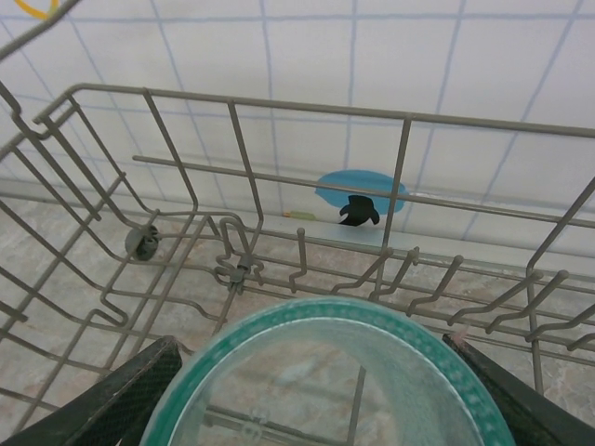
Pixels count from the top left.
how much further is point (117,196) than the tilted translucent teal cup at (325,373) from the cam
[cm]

15.2 cm.

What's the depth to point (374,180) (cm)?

33.9 cm.

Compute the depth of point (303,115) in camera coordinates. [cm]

30.1 cm.

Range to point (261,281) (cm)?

28.1 cm.

